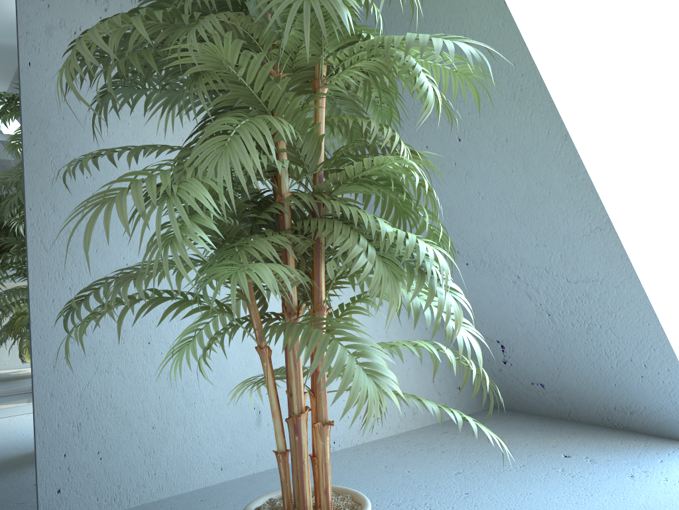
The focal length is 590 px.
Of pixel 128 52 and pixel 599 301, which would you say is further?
pixel 599 301

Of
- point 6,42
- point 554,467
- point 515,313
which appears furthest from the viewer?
point 515,313

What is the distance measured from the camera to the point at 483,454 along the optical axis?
2406mm

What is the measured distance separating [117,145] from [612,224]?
1749 mm

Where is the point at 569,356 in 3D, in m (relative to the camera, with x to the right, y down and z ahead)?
(0.99, 0.44, 2.54)

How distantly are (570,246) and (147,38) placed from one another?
1.68 metres

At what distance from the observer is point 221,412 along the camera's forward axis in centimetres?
229

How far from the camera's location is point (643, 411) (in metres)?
2.46

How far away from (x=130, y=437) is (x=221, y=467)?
39 centimetres

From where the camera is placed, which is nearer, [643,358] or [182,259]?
[182,259]

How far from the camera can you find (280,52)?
121cm

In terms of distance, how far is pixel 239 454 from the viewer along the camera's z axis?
2.32m

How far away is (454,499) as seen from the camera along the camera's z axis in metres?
1.95

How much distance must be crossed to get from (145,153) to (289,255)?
0.38 metres

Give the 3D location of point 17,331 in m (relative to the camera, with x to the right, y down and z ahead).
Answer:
(-1.05, 0.25, 1.91)

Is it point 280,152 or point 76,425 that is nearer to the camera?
point 280,152

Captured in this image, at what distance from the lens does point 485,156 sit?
2122 millimetres

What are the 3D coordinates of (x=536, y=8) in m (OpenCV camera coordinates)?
(0.60, -0.75, 1.79)

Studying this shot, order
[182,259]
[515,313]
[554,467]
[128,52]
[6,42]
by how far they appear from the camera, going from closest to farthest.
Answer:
[128,52], [182,259], [6,42], [554,467], [515,313]

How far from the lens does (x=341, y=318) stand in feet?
4.39

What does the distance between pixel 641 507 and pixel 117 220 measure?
6.44 ft

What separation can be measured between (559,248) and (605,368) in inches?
25.0

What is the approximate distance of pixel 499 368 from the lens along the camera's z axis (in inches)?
115
